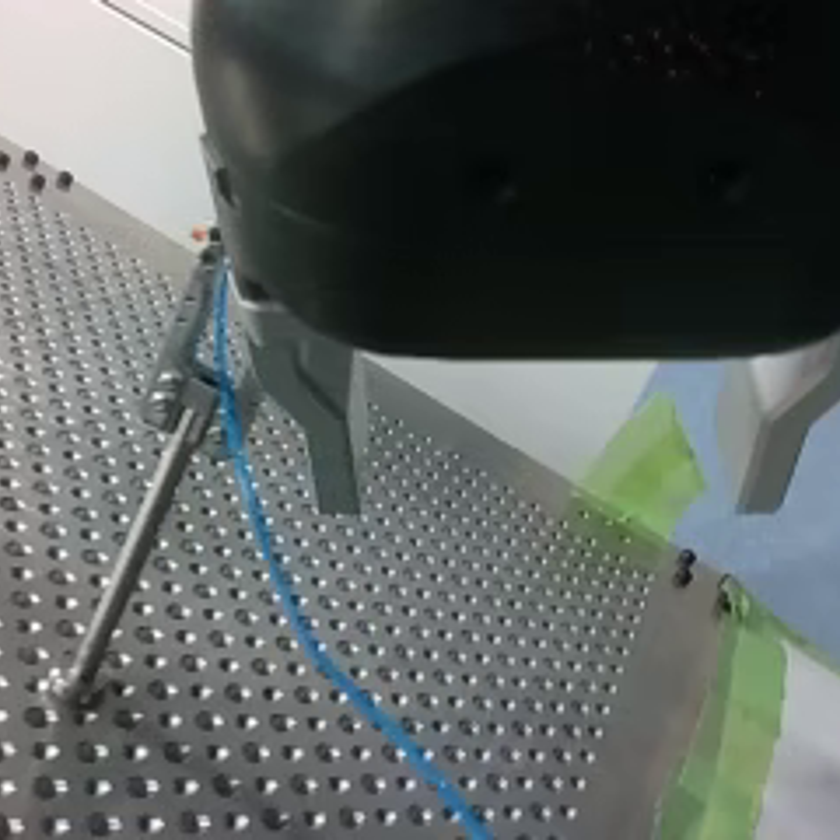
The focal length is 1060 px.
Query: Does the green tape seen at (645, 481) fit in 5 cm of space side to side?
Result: no
